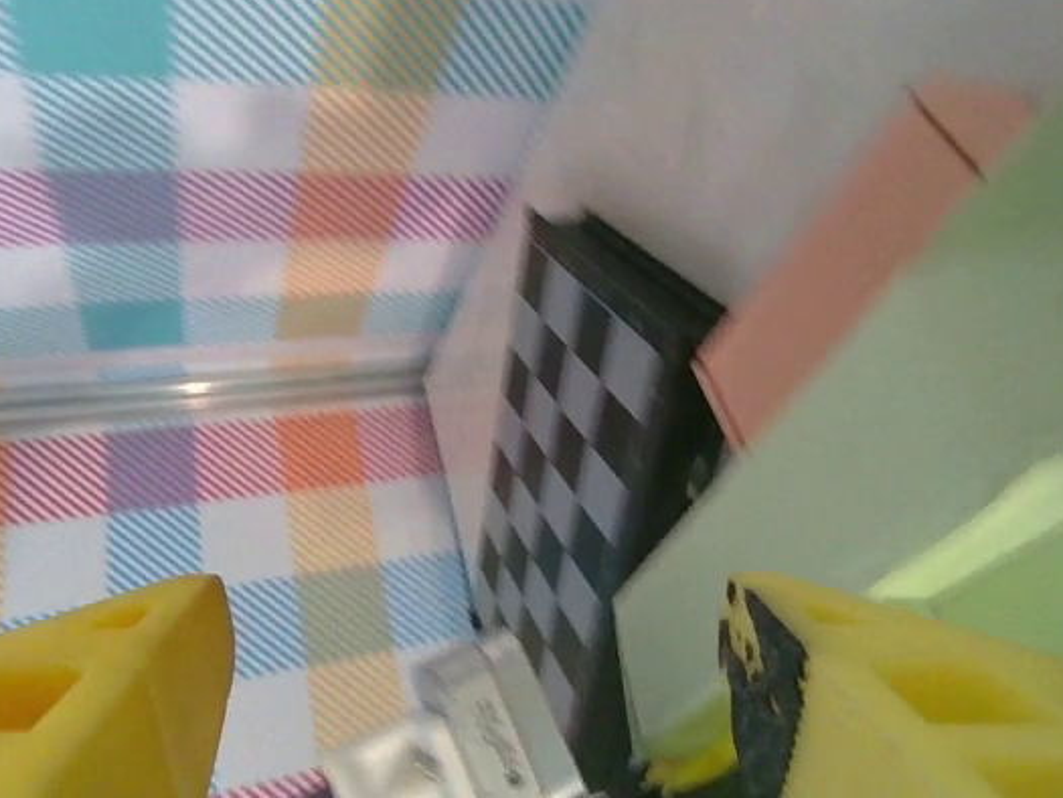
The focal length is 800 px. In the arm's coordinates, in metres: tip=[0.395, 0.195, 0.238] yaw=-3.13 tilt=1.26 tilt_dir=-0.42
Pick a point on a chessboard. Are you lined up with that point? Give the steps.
Chessboard: pixel (606, 448)
Spot straight below the gripper: (950, 537)
Gap right in the picture ≈ -0.297 m
Gap up in the picture ≈ -0.055 m (as if seen from straight overhead; perspective puts the point's pixel above the landing spot)
Picture right, in the arm's axes = (cos(yaw), sin(yaw)) = (cos(-3.13), sin(-3.13)) = (-1.000, -0.012)
Picture up, in the arm's axes = (-sin(yaw), cos(yaw)) = (0.012, -1.000)
Move = gap right × picture right + gap up × picture up = -0.297 × (-1.000, -0.012) + (-0.055) × (0.012, -1.000) = (0.296, 0.059) m
Goal = tip + move = (0.395, 0.195) + (0.296, 0.059) = (0.691, 0.254) m
Length of the move = √(0.296² + 0.059²) = 0.302 m
Lined up (within 0.02 m)? 0.302 ≥ 0.02, so no
